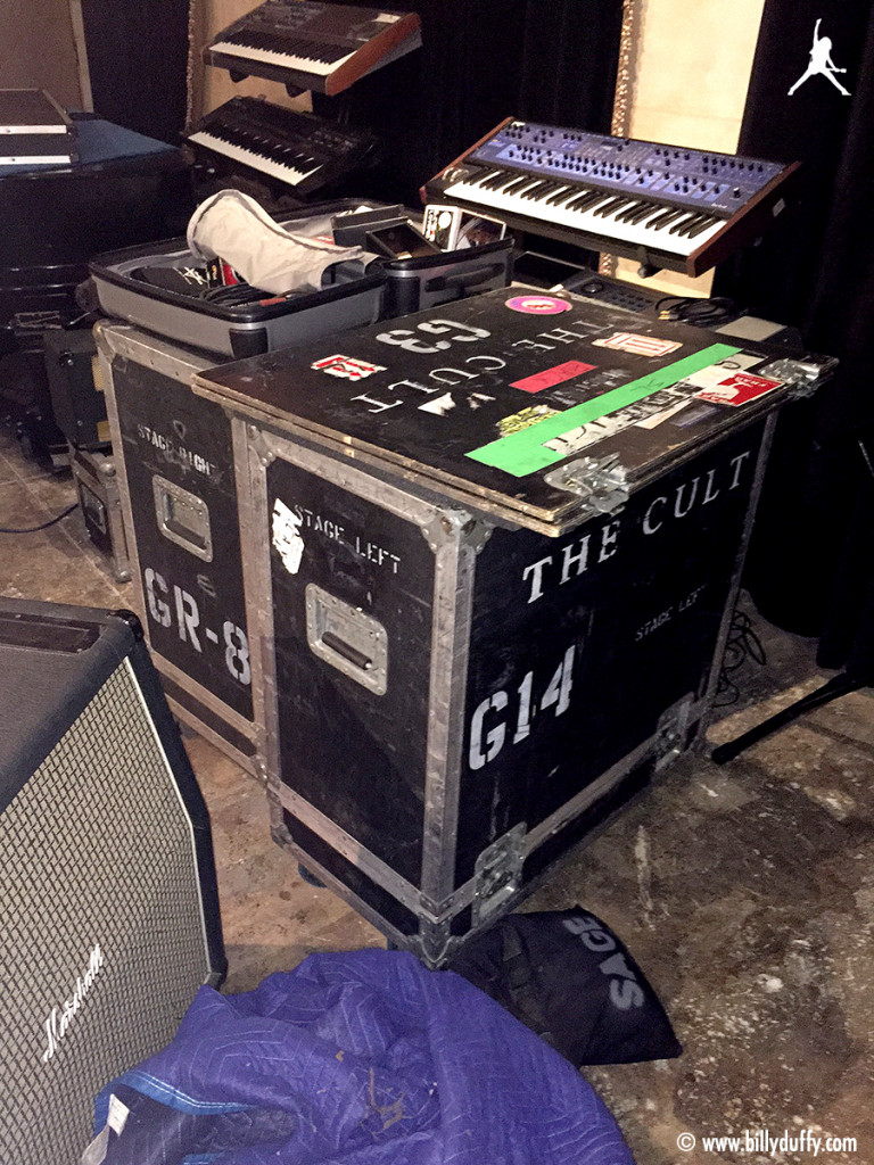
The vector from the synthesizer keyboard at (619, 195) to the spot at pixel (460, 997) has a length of 1.97 meters.
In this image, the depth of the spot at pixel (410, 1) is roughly 4.22 meters.
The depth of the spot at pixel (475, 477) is 2.22 meters.
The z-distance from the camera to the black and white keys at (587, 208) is 3.33 meters.
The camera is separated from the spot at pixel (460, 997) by 2.43 meters.
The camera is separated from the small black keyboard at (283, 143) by 4.60 meters.
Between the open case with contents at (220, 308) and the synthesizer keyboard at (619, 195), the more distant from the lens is the synthesizer keyboard.
